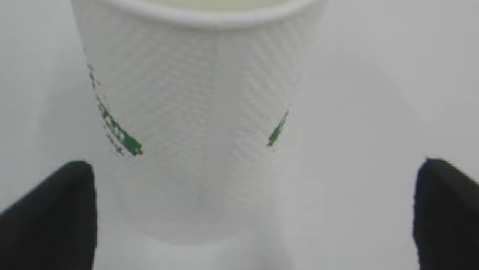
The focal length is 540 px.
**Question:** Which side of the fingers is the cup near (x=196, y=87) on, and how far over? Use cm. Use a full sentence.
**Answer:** For the fingers to line up with the cup near (x=196, y=87), the hand should shift 1.3 centimeters left.

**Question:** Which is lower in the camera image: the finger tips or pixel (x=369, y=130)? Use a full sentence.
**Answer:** The finger tips are lower in the camera image.

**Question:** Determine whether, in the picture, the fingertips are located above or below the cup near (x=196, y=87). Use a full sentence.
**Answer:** The fingertips appear below the cup near (x=196, y=87) in the picture.

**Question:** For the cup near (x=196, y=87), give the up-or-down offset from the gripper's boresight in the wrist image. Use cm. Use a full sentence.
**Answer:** Relative to where the jaws point in the wrist view, the cup near (x=196, y=87) is 2.3 centimeters up.

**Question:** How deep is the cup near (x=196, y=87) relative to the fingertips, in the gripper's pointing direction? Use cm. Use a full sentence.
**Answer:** In the gripper's forward direction, the gap from the tips to the cup near (x=196, y=87) measures 1.0 centimeters.

